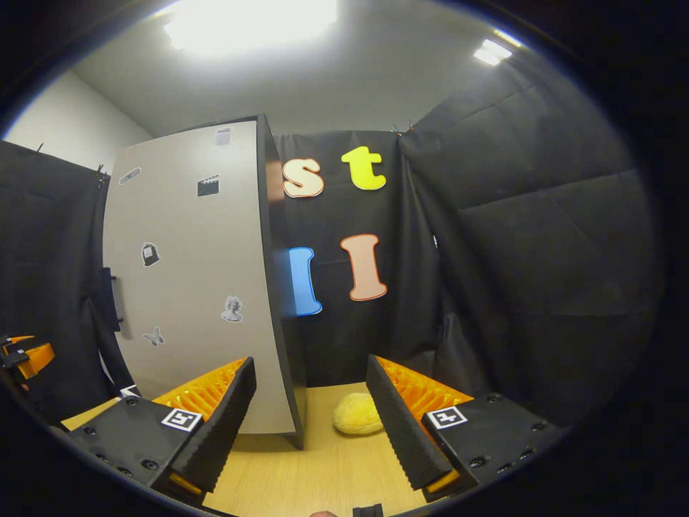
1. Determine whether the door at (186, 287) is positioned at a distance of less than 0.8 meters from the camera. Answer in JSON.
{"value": true}
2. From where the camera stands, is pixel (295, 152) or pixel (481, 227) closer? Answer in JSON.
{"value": "pixel (481, 227)"}
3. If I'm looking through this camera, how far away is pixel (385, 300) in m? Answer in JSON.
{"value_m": 0.966}
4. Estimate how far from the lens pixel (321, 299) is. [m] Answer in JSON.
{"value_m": 0.918}
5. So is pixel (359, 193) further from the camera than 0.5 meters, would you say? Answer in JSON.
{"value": true}
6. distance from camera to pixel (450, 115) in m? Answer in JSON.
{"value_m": 0.645}
